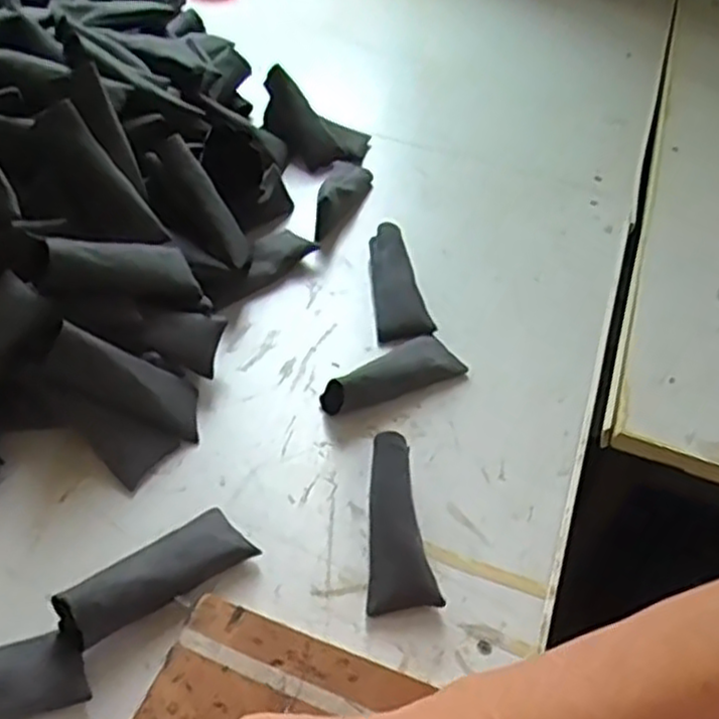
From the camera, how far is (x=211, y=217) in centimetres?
55.8

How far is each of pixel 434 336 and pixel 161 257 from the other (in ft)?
0.67

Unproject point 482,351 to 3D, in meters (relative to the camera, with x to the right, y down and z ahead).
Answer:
(0.091, -0.006, 0.560)

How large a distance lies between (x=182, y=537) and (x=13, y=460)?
126 millimetres

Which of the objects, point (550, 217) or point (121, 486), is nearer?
point (121, 486)

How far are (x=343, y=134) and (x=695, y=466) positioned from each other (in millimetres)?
440

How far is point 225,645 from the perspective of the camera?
39.1cm

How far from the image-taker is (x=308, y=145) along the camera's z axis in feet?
2.37

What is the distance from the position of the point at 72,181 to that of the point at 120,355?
14.2 cm

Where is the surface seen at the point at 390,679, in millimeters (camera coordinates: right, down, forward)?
(16, 163, 387)

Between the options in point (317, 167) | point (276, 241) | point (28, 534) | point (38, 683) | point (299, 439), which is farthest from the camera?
point (317, 167)

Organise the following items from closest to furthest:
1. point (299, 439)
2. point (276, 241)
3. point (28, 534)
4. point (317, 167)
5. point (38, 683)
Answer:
point (38, 683) → point (28, 534) → point (299, 439) → point (276, 241) → point (317, 167)

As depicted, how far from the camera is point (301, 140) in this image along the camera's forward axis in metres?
0.72

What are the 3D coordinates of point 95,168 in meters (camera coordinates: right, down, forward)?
(-0.178, -0.128, 0.510)

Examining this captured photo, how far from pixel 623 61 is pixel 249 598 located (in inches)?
30.29

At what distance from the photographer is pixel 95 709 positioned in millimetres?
379

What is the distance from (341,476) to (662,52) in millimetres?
710

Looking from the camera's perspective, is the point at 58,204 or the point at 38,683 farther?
the point at 58,204

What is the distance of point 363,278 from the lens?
619mm

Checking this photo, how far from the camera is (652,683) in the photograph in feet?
0.81

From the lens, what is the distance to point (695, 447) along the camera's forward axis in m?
0.52

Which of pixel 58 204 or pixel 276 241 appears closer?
pixel 58 204

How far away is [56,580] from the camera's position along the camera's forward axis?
1.406 feet
